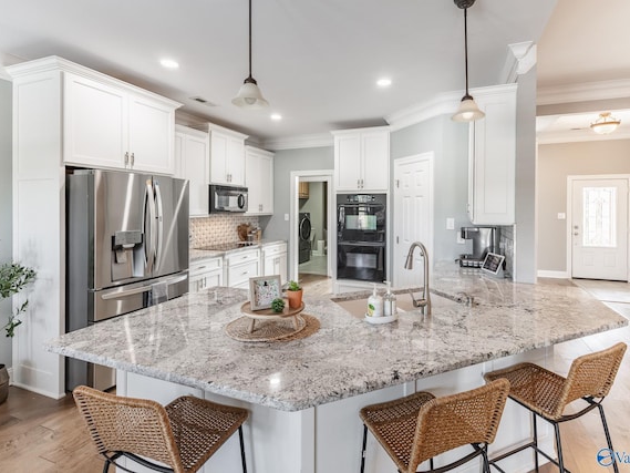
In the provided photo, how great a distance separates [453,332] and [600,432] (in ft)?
5.54

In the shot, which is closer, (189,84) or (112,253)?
(112,253)

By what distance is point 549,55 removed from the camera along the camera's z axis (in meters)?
3.17

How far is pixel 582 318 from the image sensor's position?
69.1 inches

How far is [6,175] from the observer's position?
9.26 ft

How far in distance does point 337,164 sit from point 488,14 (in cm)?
290

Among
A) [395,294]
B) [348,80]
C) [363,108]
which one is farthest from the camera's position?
[363,108]

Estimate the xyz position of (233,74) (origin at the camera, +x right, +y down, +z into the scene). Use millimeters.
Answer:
(-731, -1442, 3172)

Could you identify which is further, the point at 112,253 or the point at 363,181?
the point at 363,181

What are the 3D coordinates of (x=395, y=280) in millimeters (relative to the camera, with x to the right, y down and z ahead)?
(1085, 595, 4793)

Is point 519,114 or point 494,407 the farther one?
point 519,114

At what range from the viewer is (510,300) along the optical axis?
83.3 inches

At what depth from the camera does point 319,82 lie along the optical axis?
11.1ft

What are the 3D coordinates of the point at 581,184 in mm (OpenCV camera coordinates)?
(4954, -965, 6668)

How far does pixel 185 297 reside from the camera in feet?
7.31

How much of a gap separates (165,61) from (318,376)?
111 inches

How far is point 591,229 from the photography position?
22.0ft

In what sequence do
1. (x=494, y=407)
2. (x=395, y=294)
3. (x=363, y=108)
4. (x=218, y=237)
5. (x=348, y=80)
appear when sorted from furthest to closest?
1. (x=218, y=237)
2. (x=363, y=108)
3. (x=348, y=80)
4. (x=395, y=294)
5. (x=494, y=407)

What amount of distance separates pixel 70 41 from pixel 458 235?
3797 mm

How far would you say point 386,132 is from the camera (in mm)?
4679

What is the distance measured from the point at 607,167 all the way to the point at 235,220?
6.64 metres

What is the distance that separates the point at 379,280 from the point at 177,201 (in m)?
2.76

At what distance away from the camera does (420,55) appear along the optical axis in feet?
9.19
